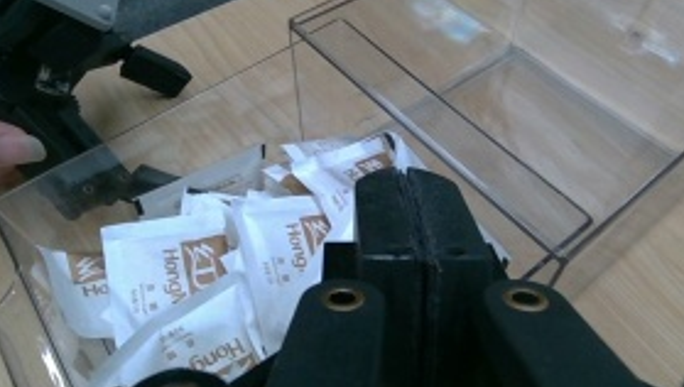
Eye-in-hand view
Operator: What's the distance to the sachets at (204, 263) from the camera position?
Robot: 22.1 cm.
Operator: Estimate the distance that separates point (57, 157) and point (57, 292).
Robot: 7.8 cm.
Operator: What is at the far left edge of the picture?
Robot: It is the tip of a person's finger or thumb.
Operator: Depth of the box at (572, 94) from the viewer?
Robot: 36.0 cm.
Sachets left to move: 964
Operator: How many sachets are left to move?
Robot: There are 964 sachets left to move.
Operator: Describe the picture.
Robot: A black gripper reaches over a clear plastic container holding white sachets with brown print, next to an empty clear compartment on a light wooden surface.
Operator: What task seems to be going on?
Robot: Picking up sachets from a clear container.
Operator: Please give distance of the sachets at (204, 263) from the box at (572, 94).
Robot: 27.3 cm.
